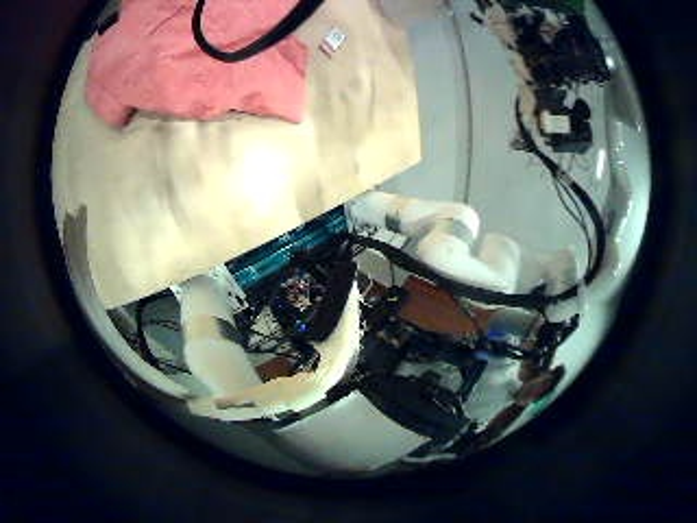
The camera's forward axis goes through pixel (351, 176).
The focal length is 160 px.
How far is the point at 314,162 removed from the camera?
0.32 m

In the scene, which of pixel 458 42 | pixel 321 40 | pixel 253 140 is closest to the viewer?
pixel 253 140

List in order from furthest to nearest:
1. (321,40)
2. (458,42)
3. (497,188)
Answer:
(497,188)
(458,42)
(321,40)

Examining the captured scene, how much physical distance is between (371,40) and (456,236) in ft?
1.73

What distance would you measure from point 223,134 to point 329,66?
0.823ft

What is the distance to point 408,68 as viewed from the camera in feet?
1.76

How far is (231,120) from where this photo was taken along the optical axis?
207 millimetres

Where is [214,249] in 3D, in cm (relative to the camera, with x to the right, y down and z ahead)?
(-22.2, 11.9, 20.3)

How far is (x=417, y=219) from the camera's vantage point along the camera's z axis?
335 millimetres

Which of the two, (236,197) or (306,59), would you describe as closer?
(236,197)

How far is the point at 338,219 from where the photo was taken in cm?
44.6

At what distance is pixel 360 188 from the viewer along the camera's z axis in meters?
0.43

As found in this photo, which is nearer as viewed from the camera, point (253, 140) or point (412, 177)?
point (253, 140)

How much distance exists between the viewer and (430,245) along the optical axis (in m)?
0.25

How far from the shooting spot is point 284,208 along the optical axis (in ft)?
0.95

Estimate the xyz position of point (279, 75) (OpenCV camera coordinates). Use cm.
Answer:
(-12.2, -17.4, 24.1)

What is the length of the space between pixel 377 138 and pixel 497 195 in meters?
0.98

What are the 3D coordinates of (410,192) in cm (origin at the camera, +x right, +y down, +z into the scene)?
(48.7, 13.4, 130.4)

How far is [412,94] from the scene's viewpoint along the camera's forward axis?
574 mm

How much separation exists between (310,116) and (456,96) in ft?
3.15

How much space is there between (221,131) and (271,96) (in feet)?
0.32

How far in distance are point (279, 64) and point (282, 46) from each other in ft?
0.11

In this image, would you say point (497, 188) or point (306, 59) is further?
point (497, 188)
